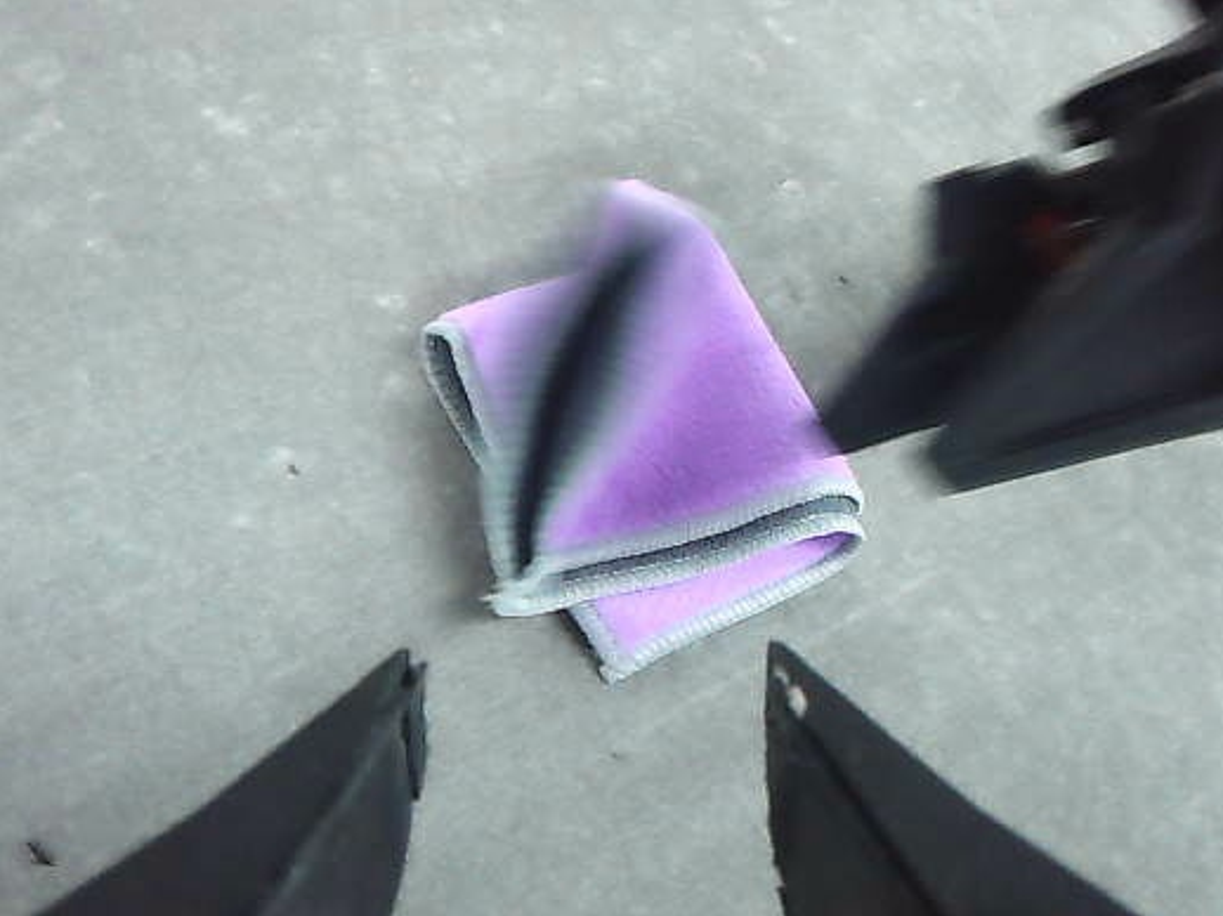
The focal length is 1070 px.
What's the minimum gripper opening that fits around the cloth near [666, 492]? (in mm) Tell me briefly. I'd say 110mm.
